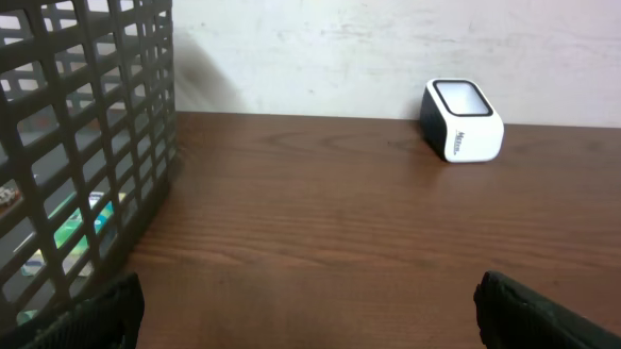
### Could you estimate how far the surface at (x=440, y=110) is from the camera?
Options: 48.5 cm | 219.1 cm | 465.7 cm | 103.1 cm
48.5 cm

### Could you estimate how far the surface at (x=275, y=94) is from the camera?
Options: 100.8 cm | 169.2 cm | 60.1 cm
60.1 cm

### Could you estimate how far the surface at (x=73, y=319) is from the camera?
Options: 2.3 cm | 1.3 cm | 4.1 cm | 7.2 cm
7.2 cm

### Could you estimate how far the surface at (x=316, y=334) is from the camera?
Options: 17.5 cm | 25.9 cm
25.9 cm

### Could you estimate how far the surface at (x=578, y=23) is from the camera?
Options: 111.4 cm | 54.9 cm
54.9 cm

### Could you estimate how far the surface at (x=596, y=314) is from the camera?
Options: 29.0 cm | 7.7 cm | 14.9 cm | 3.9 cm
29.0 cm

